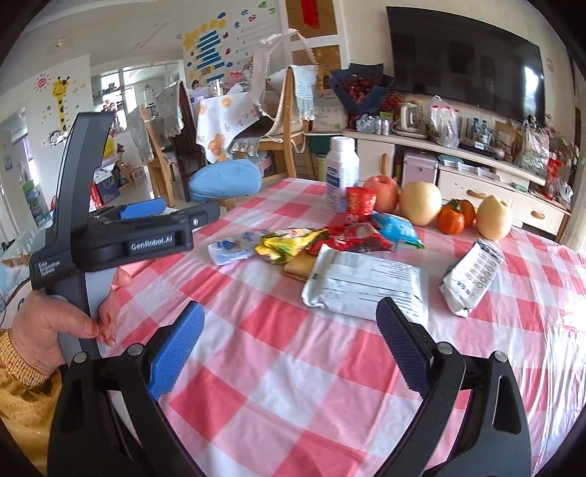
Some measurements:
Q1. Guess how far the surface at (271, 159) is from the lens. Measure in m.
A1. I'd estimate 1.973 m.

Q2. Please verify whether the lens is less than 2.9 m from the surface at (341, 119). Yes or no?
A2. yes

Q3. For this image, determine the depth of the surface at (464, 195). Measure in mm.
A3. Maybe 1058 mm.

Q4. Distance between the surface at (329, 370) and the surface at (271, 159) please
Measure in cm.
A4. They're about 200.0 cm apart.

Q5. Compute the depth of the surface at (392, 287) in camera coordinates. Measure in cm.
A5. Close to 22.2 cm.

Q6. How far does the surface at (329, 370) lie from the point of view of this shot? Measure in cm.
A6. 17.5 cm from the camera.

